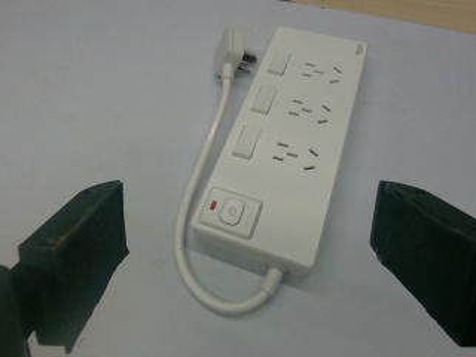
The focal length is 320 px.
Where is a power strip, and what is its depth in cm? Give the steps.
Pixel: (259, 216)
Edges: (231, 132), (339, 161)
Size in pixels = √((339 - 231)² + (161 - 132)²) = 112 px
Physical size ≈ 8.3 cm
Distance from the camera = focal length · physical size / size in pixels = 320 · 8.3 / 112 = 23.7 cm
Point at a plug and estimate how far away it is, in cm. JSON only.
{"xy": [232, 57], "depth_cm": 28.7}
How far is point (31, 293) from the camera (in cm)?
6.6
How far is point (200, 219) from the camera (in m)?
0.219
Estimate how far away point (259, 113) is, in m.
0.260
